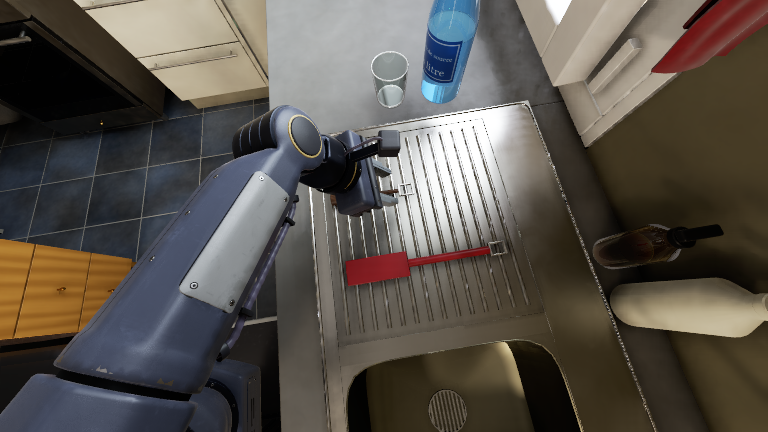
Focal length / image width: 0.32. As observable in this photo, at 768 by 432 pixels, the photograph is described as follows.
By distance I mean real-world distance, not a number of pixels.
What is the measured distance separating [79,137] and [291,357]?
2.32 metres

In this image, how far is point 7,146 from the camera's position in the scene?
67.93 inches

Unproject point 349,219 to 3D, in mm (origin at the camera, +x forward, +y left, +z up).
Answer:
(509, 65, -7)

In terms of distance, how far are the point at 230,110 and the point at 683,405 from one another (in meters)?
2.17

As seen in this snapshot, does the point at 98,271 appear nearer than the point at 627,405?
No

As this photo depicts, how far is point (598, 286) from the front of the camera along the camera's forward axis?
1.477 ft

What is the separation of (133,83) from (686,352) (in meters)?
2.32

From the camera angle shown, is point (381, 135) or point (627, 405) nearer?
point (381, 135)

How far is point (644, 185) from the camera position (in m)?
0.43

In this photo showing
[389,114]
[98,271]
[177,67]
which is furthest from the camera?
[177,67]

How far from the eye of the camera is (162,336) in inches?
5.62

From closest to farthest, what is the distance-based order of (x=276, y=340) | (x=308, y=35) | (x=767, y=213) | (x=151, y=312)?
(x=151, y=312)
(x=767, y=213)
(x=308, y=35)
(x=276, y=340)

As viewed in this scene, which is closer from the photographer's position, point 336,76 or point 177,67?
point 336,76

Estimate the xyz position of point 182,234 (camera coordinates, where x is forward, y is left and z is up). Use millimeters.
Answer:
(173, 129, -12)

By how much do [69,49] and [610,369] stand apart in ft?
6.96

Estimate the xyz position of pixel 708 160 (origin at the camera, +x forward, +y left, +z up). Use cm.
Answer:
(33.9, -40.9, 7.0)

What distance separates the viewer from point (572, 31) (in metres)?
0.42

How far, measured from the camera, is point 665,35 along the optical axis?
35.8 cm

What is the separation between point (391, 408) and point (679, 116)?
0.69 metres

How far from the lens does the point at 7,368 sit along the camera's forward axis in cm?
91.2

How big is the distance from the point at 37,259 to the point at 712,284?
1825mm

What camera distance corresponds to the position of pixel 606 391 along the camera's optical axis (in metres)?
0.41

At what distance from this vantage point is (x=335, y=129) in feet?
1.88
